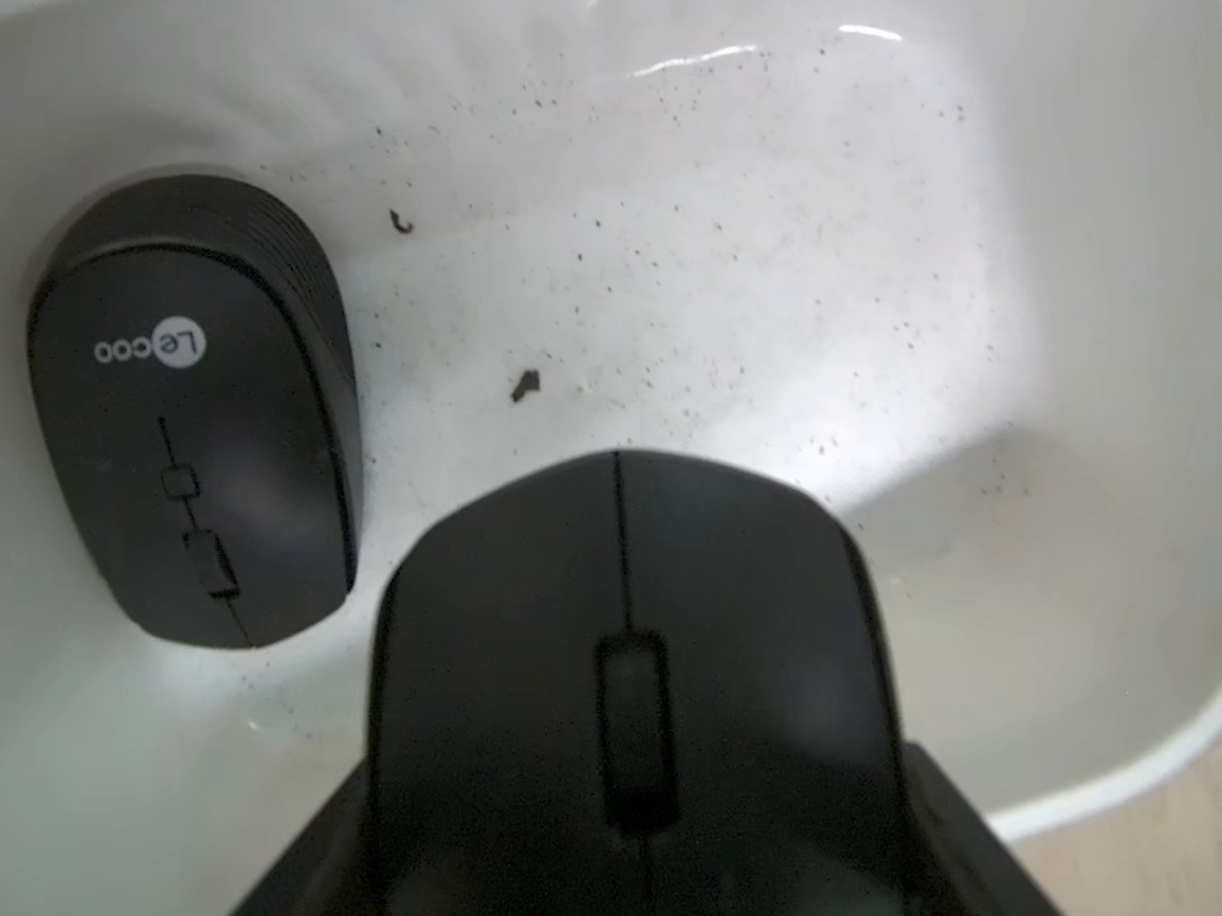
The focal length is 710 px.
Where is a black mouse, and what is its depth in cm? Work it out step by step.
Pixel: (189, 327)
Edge pixels: (164, 178), (231, 646)
Size in the image = sqrt((231 - 164)**2 + (646 - 178)**2) = 473 px
Real size ~ 9.1 cm
Depth = focal length * real size / size in the image = 710 * 9.1 / 473 = 13.7 cm
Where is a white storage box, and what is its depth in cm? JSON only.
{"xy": [825, 97], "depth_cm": 16.3}
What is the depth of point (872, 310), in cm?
16.9
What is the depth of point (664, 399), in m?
0.168
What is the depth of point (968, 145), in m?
0.167
